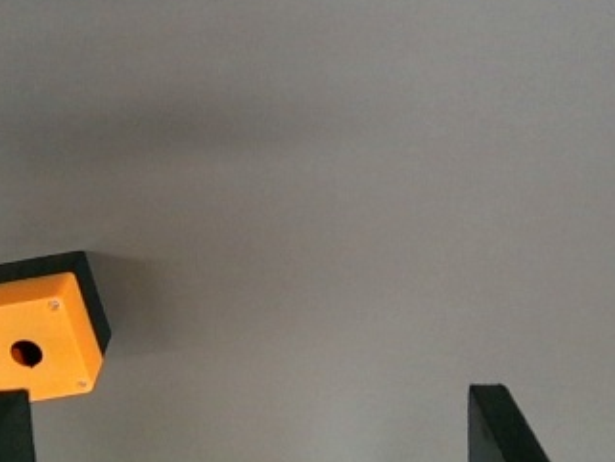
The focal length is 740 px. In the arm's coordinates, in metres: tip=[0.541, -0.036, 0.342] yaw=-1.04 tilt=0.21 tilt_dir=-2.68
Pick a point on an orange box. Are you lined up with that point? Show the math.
Orange box: pixel (37, 330)
Where the gripper would land: (285, 47)
Error right in the picture ~ -0.168 m
Error up in the picture ~ -0.178 m
Picture right, in the arm's axes = (cos(yaw), sin(yaw)) = (cos(-1.04), sin(-1.04)) = (0.506, -0.862)
Picture up, in the arm's axes = (-sin(yaw), cos(yaw)) = (0.862, 0.506)
Move = error right * picture right + error up * picture up = -0.168 * (0.506, -0.862) + (-0.178) * (0.862, 0.506) = (-0.238, 0.055) m
Target = tip + move = (0.541, -0.036) + (-0.238, 0.055) = (0.303, 0.019) m
Length of the move = sqrt((-0.238)**2 + 0.055**2) = 0.244 m
Lined up (within 0.02 m)? 0.244 >= 0.02, so no
